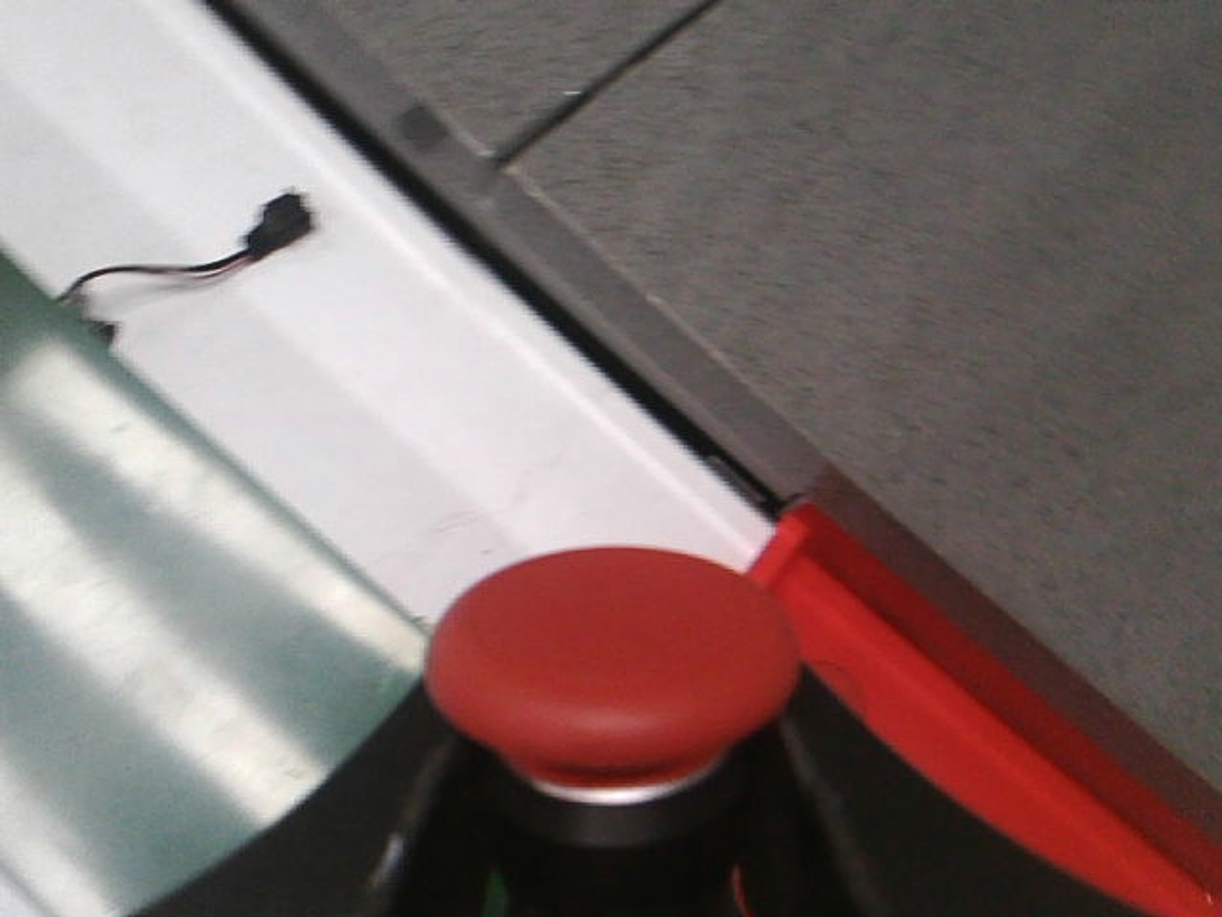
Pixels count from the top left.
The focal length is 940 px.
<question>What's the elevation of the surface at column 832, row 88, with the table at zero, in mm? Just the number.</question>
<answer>93</answer>
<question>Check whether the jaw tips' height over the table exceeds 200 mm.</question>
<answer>yes</answer>
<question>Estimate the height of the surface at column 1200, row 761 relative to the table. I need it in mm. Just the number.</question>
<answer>96</answer>
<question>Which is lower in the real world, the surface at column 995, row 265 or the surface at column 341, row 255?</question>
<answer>surface at column 341, row 255</answer>
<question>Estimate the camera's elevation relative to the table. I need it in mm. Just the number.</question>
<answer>454</answer>
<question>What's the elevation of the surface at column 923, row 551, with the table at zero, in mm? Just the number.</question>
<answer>87</answer>
